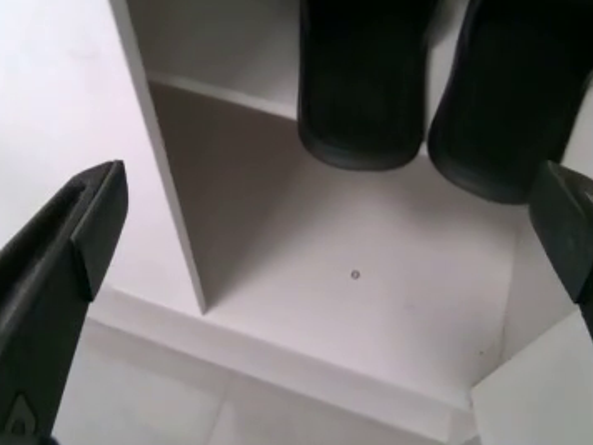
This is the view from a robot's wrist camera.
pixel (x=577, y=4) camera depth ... 11.9 inches
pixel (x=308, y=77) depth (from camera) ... 12.2 inches
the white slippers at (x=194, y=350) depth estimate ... no white slippers visible
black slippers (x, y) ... (x=508, y=74)
